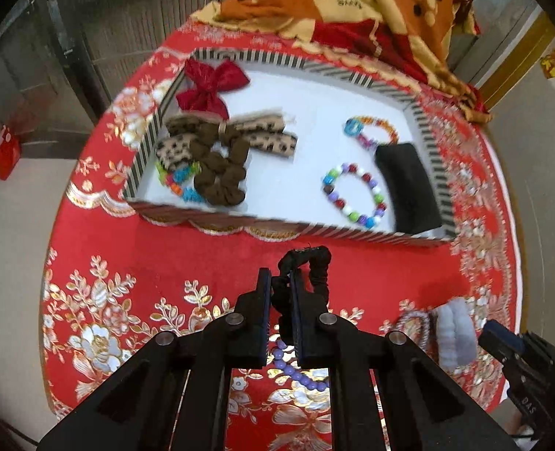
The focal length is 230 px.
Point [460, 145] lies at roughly 31.3 centimetres from the camera.
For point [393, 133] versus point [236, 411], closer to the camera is point [236, 411].
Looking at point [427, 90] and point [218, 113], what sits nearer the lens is point [218, 113].
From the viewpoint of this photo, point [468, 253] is 23.8 centimetres away.
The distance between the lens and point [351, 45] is 32.1 centimetres.
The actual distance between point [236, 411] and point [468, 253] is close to 34.6 centimetres.
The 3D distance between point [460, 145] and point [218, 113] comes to 43.1 centimetres.
